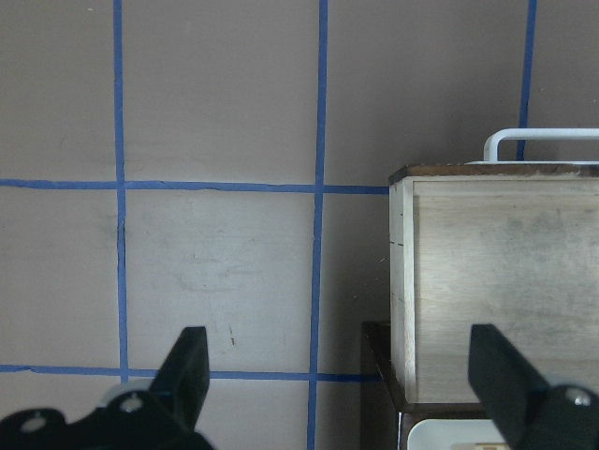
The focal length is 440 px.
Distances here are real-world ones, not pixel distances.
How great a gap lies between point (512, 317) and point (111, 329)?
18.18 inches

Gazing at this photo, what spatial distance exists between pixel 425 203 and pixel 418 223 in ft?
0.065

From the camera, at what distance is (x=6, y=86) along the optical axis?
0.517 metres

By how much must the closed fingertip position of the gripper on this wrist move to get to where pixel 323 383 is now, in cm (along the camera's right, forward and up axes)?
(0.9, 39.6, -16.4)

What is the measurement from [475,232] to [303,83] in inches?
10.20

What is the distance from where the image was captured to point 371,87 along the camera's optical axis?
517mm

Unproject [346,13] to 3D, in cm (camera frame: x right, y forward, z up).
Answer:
(4.6, 50.8, 24.4)

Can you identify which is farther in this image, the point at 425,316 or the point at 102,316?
the point at 102,316

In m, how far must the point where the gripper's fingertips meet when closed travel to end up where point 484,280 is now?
0.303

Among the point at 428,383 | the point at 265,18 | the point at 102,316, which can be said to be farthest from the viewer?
the point at 102,316

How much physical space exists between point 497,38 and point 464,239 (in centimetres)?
25.9

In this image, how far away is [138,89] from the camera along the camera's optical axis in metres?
0.518

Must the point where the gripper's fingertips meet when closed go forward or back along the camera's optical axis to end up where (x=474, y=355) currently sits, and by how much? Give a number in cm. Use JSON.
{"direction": "back", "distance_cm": 1.9}

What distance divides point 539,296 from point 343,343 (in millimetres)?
234

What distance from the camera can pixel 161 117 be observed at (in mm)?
521

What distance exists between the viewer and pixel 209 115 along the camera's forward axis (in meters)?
0.521

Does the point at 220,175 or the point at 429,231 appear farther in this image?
the point at 220,175

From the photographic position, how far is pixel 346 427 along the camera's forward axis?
1.838 feet

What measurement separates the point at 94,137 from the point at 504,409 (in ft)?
1.744

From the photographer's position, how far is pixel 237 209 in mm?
532

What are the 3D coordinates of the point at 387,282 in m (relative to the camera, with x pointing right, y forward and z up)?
(0.100, 0.541, -0.073)

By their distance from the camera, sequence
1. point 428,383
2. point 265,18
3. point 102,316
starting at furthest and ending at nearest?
point 102,316 → point 265,18 → point 428,383

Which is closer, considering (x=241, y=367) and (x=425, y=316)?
(x=425, y=316)

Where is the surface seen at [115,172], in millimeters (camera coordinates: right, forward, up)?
(-231, 528, 61)

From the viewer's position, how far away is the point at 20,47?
0.513 meters

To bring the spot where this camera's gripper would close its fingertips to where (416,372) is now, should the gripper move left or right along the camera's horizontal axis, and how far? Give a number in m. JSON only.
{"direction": "right", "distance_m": 0.093}

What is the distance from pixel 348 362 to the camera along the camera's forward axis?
1.810 feet
